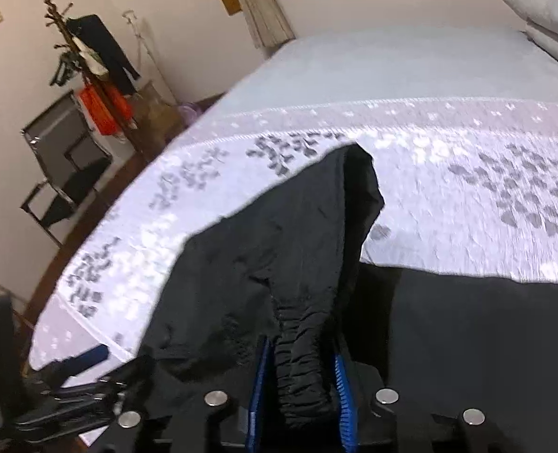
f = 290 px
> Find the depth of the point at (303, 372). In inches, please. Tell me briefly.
Roughly 3.5 in from the viewpoint.
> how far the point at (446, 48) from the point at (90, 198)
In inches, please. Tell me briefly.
About 91.1 in, straight-line.
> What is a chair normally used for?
Sitting on
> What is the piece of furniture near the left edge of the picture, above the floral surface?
It is a dark chair with a metal-looking frame.
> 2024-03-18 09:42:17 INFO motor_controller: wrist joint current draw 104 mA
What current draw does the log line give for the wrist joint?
104 mA
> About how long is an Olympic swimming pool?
An Olympic swimming pool is 50 metres long.
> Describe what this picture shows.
A gripper with blue-edged fingers holds up a piece of black fabric above a surface with a grey floral pattern, with a chair and a stand hung with items in the background.
